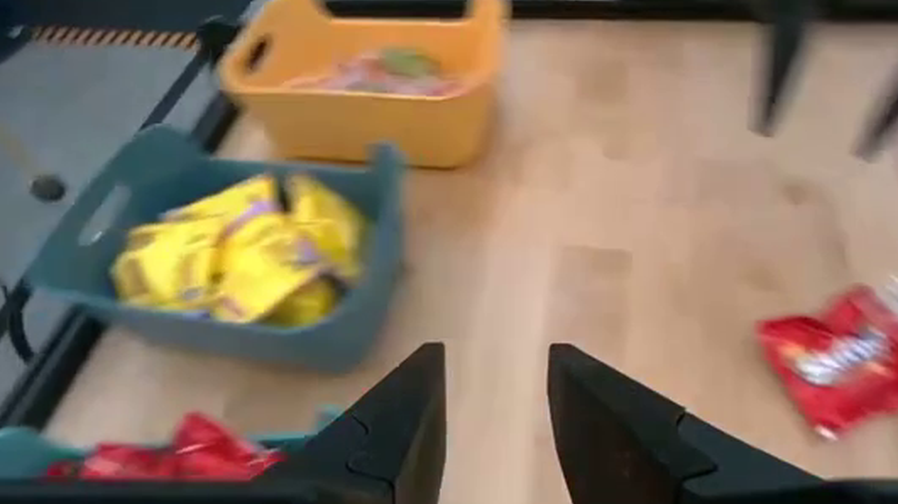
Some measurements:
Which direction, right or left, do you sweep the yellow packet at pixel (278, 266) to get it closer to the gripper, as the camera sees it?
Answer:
right
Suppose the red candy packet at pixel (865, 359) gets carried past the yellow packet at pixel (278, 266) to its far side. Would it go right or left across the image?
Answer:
left
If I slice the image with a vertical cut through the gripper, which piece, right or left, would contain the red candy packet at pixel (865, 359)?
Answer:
right
